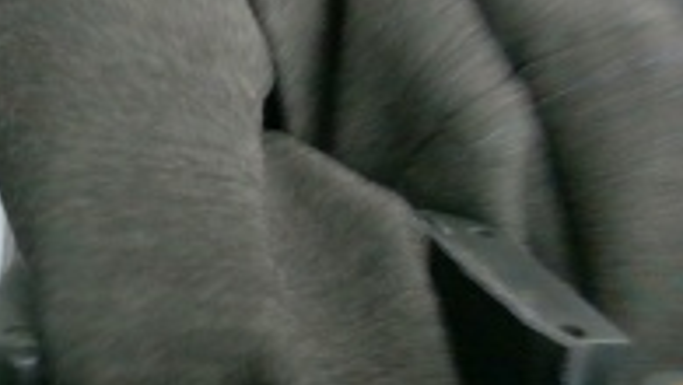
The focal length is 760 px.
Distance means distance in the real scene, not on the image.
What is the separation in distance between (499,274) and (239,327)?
3.0cm

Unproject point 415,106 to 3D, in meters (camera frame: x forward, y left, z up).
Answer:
(0.130, -0.011, 0.014)

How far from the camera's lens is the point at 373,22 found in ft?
0.442

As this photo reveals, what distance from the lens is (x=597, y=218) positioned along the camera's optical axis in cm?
13.8

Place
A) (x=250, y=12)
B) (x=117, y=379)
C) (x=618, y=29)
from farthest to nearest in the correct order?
(x=618, y=29)
(x=250, y=12)
(x=117, y=379)

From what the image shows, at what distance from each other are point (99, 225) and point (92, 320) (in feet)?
0.039

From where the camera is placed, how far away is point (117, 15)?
10.2cm

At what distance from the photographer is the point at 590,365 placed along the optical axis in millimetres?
77

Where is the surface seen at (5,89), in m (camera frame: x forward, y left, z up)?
(0.099, 0.047, 0.015)

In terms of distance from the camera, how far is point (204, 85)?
100 mm

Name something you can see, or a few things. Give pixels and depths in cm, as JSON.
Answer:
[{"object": "cloth", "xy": [225, 113], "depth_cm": 9.9}]

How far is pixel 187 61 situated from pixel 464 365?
5.2 cm

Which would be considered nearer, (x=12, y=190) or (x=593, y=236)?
(x=12, y=190)

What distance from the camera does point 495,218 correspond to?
122mm

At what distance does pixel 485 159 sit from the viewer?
12.4cm

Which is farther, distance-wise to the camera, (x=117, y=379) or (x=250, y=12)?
(x=250, y=12)

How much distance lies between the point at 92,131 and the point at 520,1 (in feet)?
0.279

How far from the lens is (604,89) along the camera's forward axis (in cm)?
14.4
